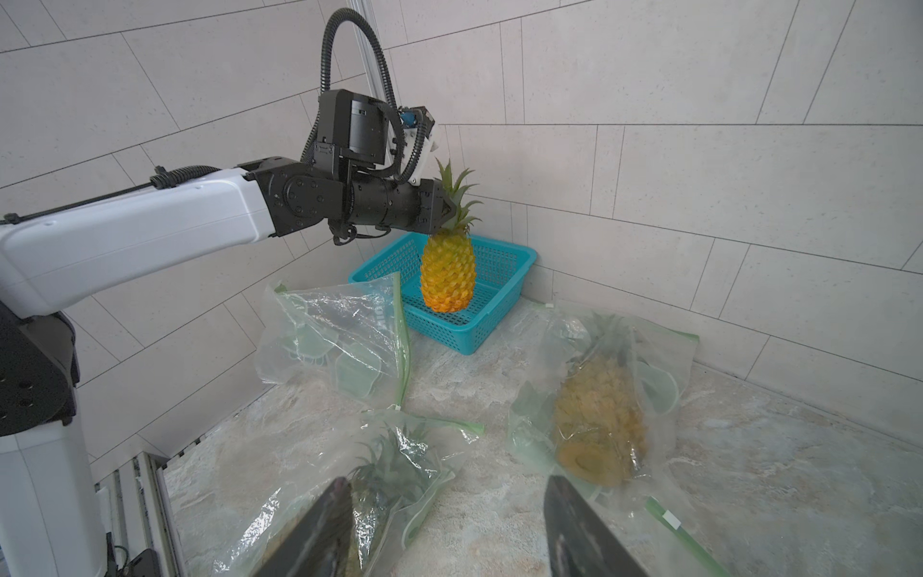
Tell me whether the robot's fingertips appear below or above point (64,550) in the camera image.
above

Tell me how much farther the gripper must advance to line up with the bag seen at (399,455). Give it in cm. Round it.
25

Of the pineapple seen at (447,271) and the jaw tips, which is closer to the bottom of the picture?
the jaw tips

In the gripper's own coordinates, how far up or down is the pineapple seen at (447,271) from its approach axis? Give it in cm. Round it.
10 down

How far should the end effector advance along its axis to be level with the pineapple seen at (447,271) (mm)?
438

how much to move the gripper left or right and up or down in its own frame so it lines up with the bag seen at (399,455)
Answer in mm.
69 left / 280 down

